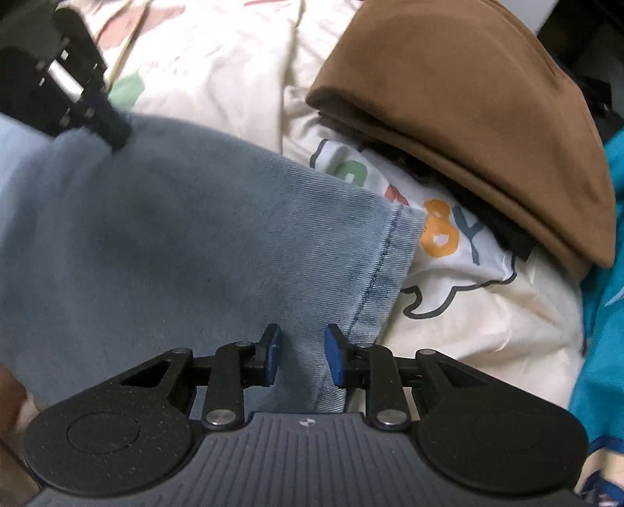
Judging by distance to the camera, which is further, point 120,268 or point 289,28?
point 289,28

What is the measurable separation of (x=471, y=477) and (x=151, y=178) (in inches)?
7.99

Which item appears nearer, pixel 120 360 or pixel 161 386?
pixel 161 386

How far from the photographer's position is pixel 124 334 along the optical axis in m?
0.138

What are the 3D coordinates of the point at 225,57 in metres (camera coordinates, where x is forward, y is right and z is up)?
(0.240, -0.090, 0.219)

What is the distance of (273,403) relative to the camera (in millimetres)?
136

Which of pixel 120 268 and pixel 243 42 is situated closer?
pixel 120 268

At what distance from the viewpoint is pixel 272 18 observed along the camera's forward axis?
28.4 centimetres

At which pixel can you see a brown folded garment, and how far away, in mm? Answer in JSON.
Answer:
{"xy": [467, 117], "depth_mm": 157}

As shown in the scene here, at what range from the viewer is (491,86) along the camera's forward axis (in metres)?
0.147

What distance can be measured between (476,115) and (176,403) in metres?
0.222

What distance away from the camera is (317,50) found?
10.12 inches

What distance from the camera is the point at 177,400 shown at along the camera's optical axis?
0.212ft

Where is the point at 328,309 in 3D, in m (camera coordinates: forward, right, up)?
(0.143, 0.009, -0.022)

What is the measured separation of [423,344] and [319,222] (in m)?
0.093

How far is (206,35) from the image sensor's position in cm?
26.2

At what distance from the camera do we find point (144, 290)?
14.6cm

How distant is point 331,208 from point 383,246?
0.034 m
